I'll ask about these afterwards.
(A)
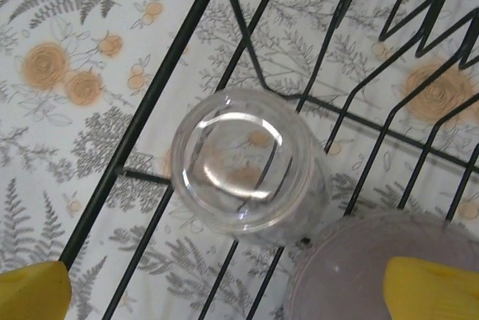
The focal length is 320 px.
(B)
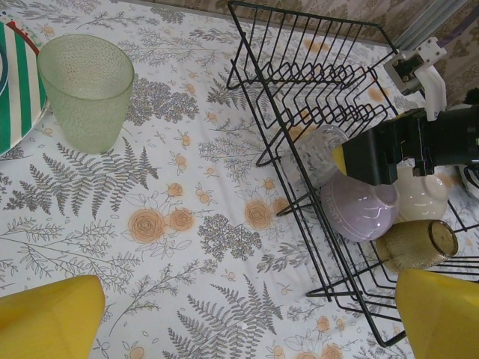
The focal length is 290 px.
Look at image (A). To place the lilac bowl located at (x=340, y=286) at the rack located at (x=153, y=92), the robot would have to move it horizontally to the left in the image.
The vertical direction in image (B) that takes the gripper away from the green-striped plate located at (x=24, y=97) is down.
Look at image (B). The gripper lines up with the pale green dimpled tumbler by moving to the left.
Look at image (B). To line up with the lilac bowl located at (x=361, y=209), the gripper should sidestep right.
